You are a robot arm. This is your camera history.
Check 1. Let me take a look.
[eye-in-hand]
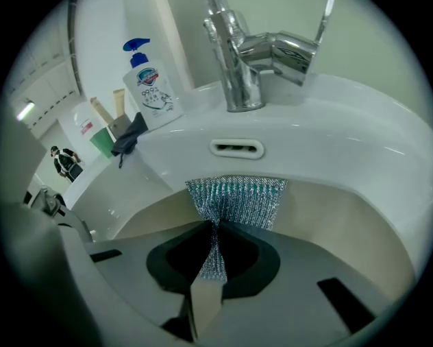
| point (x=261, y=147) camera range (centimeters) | 8 |
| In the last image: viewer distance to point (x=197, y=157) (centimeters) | 13 |
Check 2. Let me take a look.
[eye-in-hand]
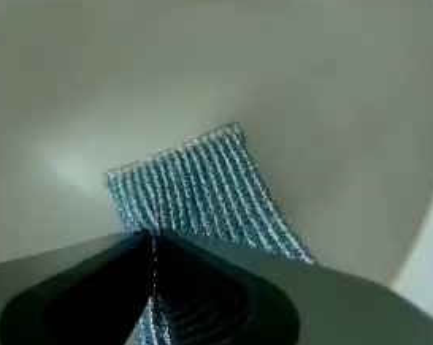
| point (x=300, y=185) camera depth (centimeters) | 13 |
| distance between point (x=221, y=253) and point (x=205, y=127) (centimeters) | 7 |
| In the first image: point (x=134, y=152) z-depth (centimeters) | 22 |
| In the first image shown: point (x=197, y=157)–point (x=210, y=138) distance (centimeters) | 4 |
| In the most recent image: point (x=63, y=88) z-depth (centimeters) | 12 |
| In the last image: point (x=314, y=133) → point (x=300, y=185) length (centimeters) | 3 |
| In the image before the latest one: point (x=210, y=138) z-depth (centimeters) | 10 |
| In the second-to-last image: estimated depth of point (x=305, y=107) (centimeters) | 8 |
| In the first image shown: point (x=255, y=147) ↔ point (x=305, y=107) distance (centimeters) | 8 |
